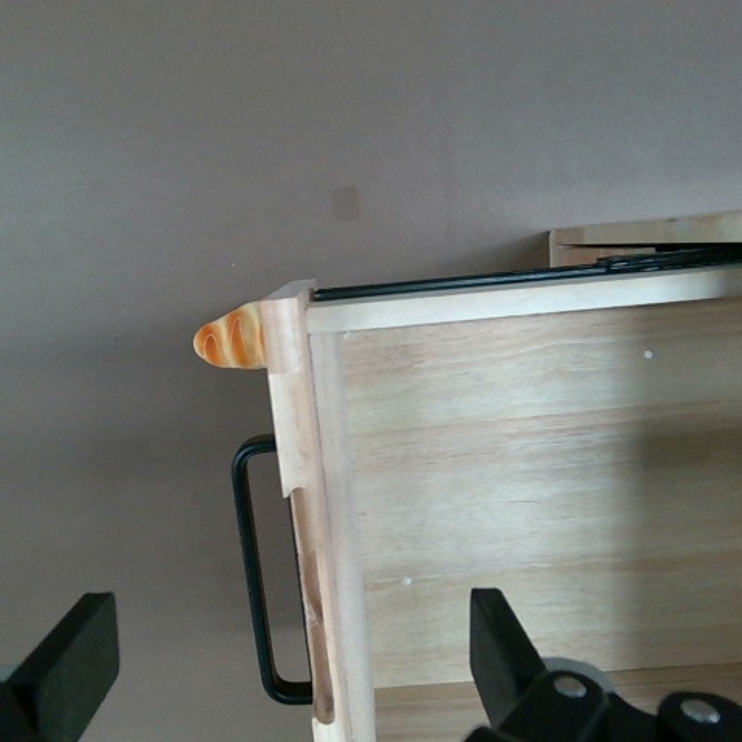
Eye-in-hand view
Is the slim black bar handle near (255, 572) to the gripper's left or to its right?
Hmm, left.
How far does the black slide rail near (532, 275) lie from the point of view of this shot? Use cm.
Depth: 30.5 cm.
How much farther forward along the approach axis is the slim black bar handle near (255, 572) than the fingertips? Use cm.
16.7 cm.
